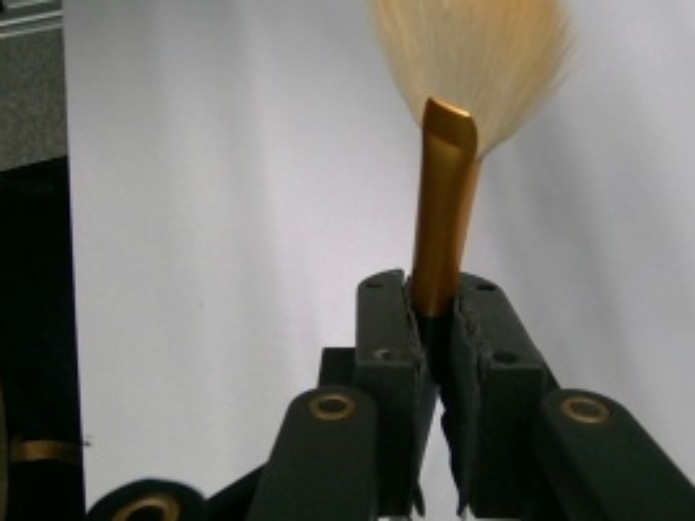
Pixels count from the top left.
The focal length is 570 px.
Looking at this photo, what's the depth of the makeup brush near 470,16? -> 8.0 cm
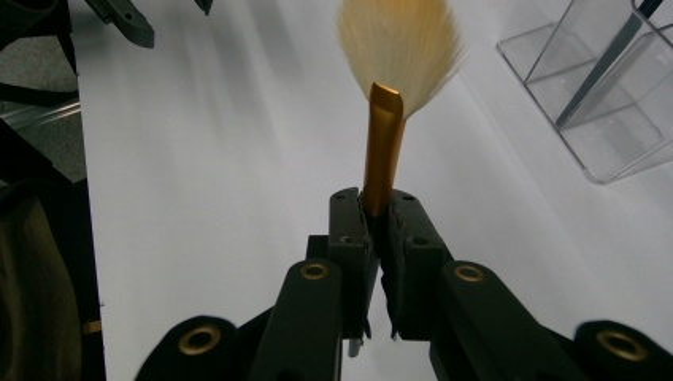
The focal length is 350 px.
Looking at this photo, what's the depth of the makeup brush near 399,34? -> 7.8 cm
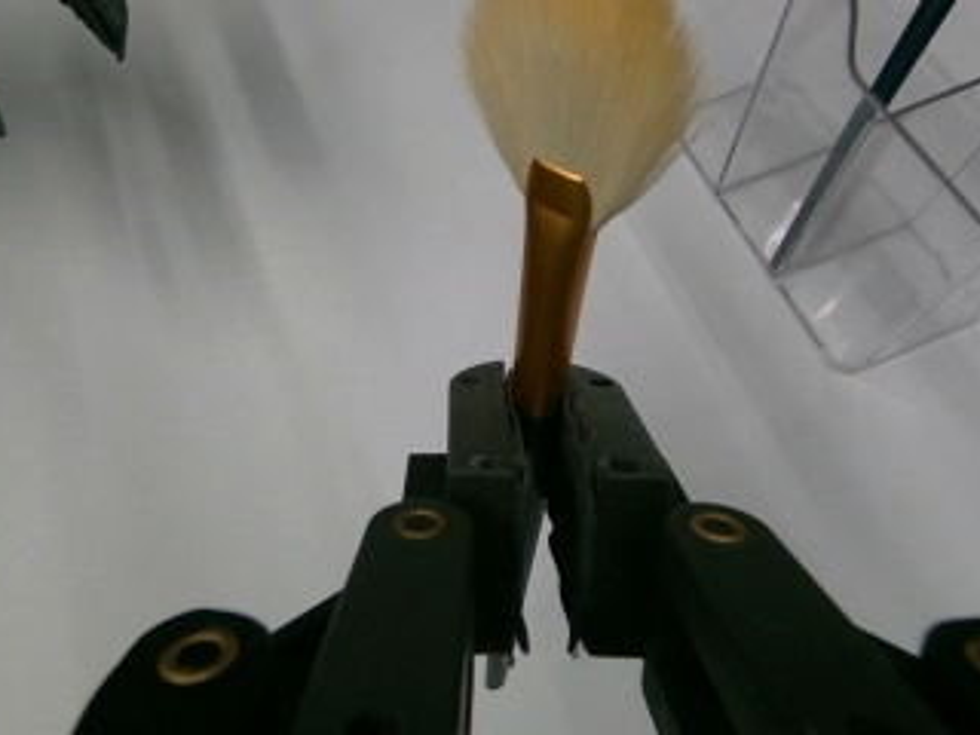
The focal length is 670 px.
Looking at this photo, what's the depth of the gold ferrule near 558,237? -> 8.2 cm
